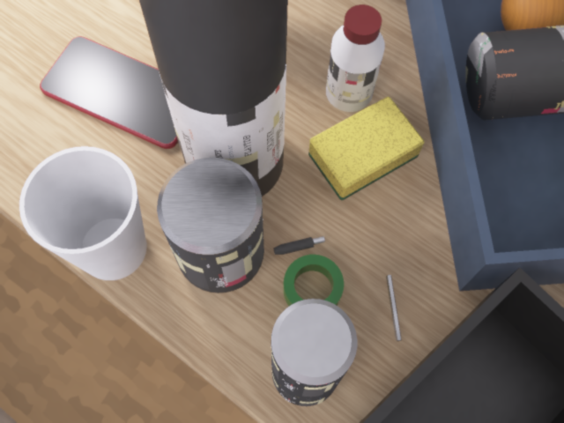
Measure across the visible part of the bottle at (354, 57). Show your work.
Physical size ~ 4.3 cm
Edge pixels: (330, 54), (381, 61)
Size in the image = sqrt((381 - 330)**2 + (61 - 54)**2) = 51 px
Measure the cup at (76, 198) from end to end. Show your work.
Physical size ~ 10.2 cm
Edge pixels: (32, 172), (145, 240)
Size in the image = sqrt((145 - 32)**2 + (240 - 172)**2) = 132 px
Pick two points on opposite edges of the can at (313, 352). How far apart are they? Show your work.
Physical size ~ 5.1 cm
Edge pixels: (271, 352), (355, 352)
Size in the image = 355 - 271 = 84 px
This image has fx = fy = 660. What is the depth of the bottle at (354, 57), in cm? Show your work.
Depth = focal length * physical size / size in the image = 660 * 4.3 / 51 = 55.6 cm
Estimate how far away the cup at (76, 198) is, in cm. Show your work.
Depth = focal length * physical size / size in the image = 660 * 10.2 / 132 = 51.0 cm
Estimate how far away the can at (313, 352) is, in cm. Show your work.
Depth = focal length * physical size / size in the image = 660 * 5.1 / 84 = 40.1 cm
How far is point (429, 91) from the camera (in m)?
0.60
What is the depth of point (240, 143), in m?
0.48
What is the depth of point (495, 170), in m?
0.59
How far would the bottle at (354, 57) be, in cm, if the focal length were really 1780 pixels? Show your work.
Depth = focal length * physical size / size in the image = 1780 * 4.3 / 51 = 150.1 cm
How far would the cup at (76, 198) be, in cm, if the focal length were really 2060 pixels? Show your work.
Depth = focal length * physical size / size in the image = 2060 * 10.2 / 132 = 159.2 cm
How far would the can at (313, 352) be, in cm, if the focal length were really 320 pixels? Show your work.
Depth = focal length * physical size / size in the image = 320 * 5.1 / 84 = 19.4 cm
